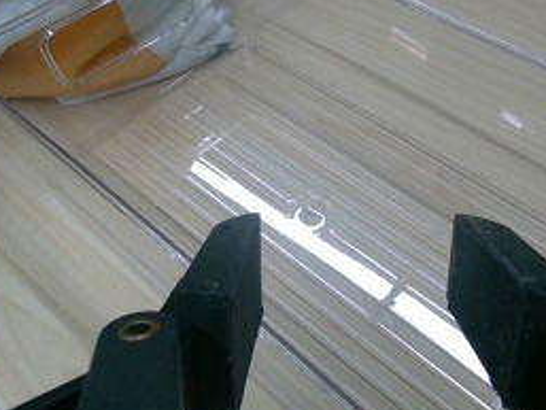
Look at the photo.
What's the distance to the spot at <398, 90> from the camera position in inches? Number only.
11.1
Looking at this photo, what's the depth of the spot at <491, 391> in inches? Number only.
7.0
Could you work out the distance between the spot at <500, 130> and the spot at <270, 326> in inches? Number only.
6.9
What's the camera's distance to the spot at <481, 113> in inches? Number only.
10.5
How far is the spot at <500, 130> from where the picture was taken in inches? Number only.
10.2
In three-dimensional space, how far apart are the spot at <211, 107> and the spot at <491, 391> in inches? Number only.
8.3
